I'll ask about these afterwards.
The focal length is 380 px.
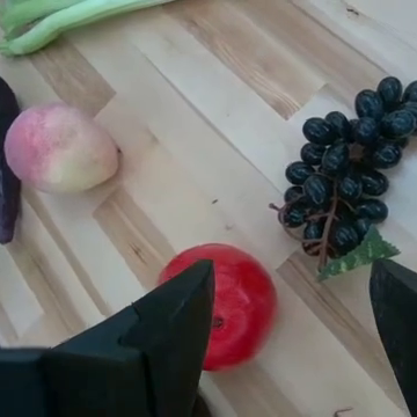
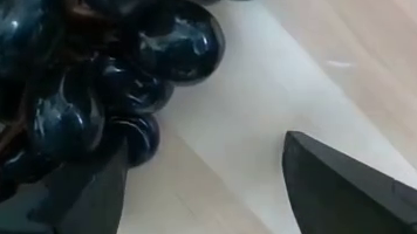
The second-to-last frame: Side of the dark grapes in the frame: right.
